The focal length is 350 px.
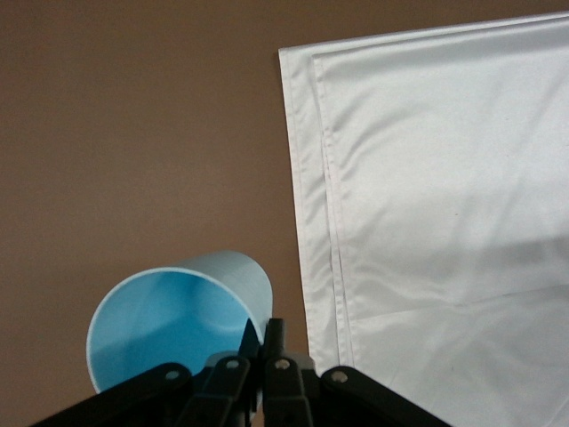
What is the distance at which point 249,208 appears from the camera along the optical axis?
46.8 centimetres

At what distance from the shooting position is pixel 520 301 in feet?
1.524

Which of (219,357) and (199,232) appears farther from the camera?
(199,232)

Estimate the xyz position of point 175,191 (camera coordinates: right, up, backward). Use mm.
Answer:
(-152, 35, -469)

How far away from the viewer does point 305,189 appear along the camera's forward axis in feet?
1.524

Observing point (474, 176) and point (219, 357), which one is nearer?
point (219, 357)

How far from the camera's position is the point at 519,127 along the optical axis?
0.451 m

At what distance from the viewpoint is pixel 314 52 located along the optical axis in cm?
45.2

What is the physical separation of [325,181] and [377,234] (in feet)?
0.328

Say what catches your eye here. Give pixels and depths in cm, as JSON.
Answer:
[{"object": "blue cup", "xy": [178, 319], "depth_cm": 20.0}]

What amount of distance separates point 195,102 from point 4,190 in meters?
0.292

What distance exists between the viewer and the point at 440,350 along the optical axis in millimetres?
471

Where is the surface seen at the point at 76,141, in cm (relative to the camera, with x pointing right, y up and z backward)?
(-28.9, 10.3, -46.8)

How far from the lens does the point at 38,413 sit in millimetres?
489

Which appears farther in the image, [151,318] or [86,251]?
[86,251]

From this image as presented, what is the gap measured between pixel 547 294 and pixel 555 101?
256mm

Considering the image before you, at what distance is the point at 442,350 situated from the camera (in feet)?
1.545

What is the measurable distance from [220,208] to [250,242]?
62mm
